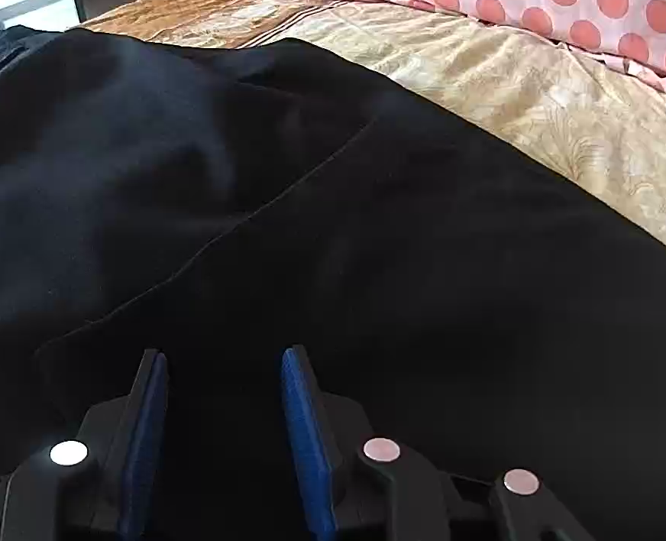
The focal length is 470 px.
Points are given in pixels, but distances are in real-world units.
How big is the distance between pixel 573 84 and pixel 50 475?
0.35 metres

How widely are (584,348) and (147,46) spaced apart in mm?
278

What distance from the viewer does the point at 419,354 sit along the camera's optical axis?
13.8cm

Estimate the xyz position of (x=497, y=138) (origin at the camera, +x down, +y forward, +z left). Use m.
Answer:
(-0.061, 0.212, -0.082)

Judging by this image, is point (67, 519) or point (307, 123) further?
point (307, 123)

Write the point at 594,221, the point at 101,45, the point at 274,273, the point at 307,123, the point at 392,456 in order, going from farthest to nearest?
the point at 101,45, the point at 307,123, the point at 594,221, the point at 274,273, the point at 392,456

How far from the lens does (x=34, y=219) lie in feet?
0.53

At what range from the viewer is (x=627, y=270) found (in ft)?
0.52

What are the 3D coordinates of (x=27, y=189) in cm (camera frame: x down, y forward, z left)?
(-3.6, 17.5, 13.4)

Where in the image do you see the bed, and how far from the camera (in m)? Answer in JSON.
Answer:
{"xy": [608, 116], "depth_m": 0.256}

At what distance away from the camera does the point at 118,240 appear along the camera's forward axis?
0.15m

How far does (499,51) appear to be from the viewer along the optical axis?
0.32 meters

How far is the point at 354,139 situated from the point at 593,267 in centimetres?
11.1

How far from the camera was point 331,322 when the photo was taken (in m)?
0.14

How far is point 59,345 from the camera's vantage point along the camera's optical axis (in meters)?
0.12

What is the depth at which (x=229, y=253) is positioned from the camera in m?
0.15

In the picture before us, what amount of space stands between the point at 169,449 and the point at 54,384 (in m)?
0.04
